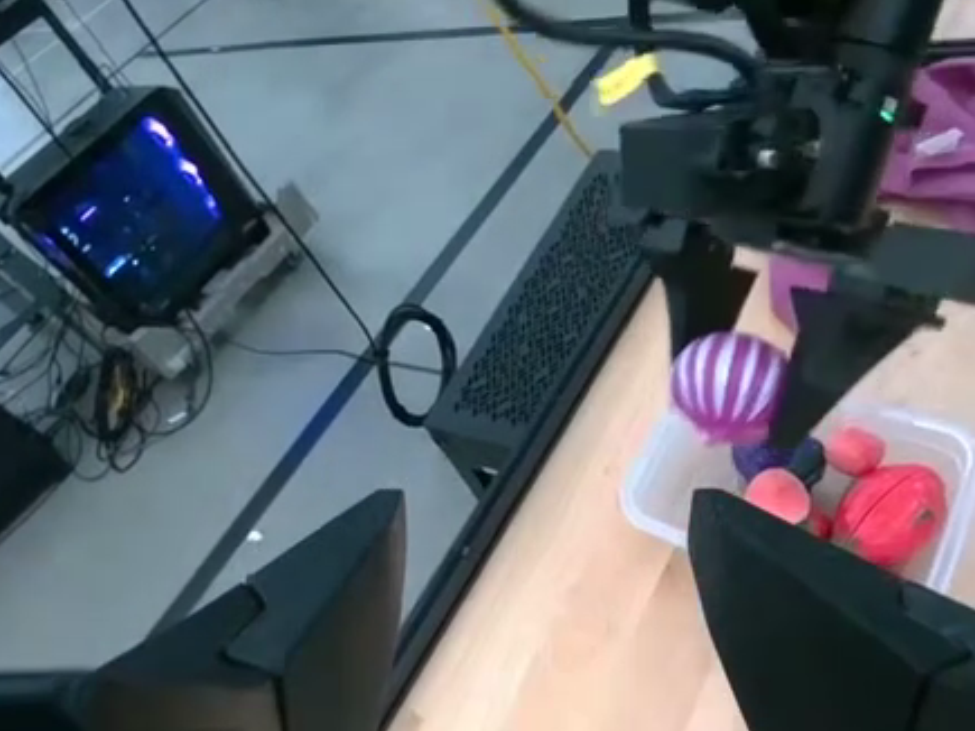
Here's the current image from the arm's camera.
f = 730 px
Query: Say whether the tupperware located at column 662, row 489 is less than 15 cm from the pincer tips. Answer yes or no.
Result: no
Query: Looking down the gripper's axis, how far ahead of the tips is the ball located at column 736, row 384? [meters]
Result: About 0.184 m.
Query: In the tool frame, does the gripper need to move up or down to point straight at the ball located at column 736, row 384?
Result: Down.
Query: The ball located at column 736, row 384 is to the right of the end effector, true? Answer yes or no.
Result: yes
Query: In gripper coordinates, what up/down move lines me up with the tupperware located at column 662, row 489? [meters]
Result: 0.152 m down.
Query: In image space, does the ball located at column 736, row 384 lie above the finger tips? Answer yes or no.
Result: Yes.
